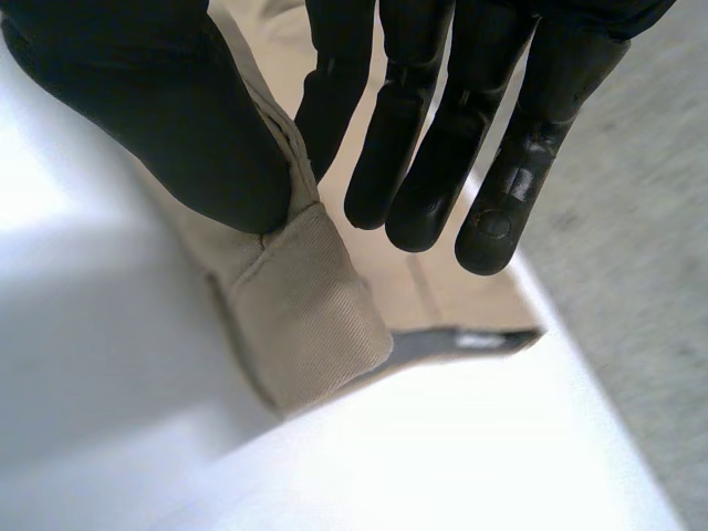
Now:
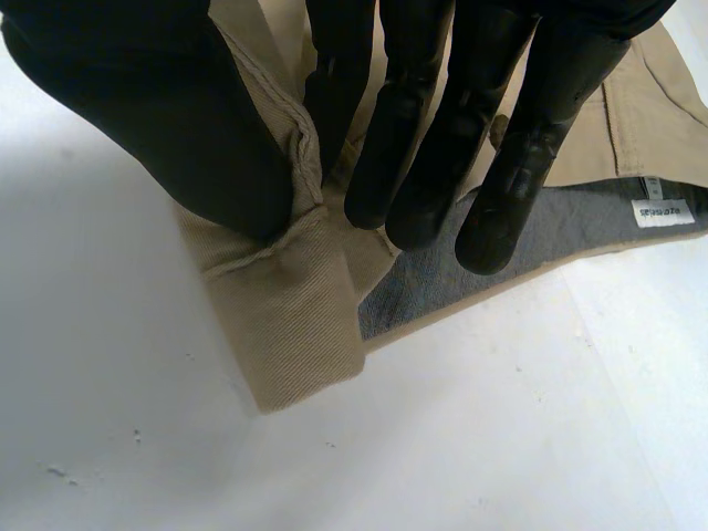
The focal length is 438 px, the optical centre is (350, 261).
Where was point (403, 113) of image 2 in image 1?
moved
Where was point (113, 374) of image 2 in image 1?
out of view
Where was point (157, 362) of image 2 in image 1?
out of view
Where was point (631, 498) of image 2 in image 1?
out of view
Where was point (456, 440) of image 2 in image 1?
out of view
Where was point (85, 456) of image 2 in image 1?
out of view
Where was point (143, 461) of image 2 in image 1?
out of view
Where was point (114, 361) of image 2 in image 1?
out of view
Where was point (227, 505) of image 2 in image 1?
out of view
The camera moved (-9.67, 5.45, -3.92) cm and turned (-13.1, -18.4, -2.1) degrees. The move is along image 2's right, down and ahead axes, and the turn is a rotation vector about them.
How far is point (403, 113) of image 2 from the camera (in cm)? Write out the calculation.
Same point in image 1: it moved, so can't triangulate
Depth ~ 13.1 cm
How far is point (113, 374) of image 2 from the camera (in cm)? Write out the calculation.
Same point in image 1: out of view, so can't triangulate
Depth ~ 11.7 cm
